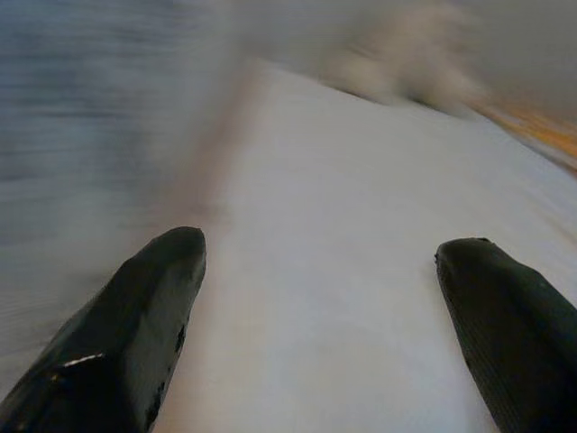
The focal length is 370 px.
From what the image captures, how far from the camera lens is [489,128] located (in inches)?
41.27

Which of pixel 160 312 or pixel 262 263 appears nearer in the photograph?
pixel 160 312

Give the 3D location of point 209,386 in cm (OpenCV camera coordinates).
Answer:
(-6.0, 12.1, 26.5)

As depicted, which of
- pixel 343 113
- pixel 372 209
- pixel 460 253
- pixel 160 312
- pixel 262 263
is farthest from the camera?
pixel 343 113

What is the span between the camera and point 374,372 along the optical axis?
30.3cm

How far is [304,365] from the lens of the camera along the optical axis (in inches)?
11.60

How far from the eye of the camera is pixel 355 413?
273 millimetres

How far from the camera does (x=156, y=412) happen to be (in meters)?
0.072

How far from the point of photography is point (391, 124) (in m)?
0.888

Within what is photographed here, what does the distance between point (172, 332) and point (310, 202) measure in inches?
17.38

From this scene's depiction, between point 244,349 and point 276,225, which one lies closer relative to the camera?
point 244,349

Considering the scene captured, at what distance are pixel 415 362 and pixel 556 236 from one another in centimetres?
41.7

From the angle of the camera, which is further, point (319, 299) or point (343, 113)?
point (343, 113)

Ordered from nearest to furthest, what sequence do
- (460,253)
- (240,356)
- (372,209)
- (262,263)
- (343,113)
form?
(460,253) < (240,356) < (262,263) < (372,209) < (343,113)

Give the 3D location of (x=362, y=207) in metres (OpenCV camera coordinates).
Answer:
(0.102, -0.017, 0.535)

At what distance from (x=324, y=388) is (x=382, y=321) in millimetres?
97

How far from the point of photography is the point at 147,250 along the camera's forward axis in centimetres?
8.4

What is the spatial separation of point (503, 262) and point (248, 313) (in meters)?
0.270

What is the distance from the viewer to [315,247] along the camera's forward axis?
16.87 inches

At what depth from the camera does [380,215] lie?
0.524 metres

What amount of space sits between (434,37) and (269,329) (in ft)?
3.490

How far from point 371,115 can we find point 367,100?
123 mm

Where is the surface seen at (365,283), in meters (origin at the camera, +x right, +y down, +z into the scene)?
(0.078, 0.069, 0.391)
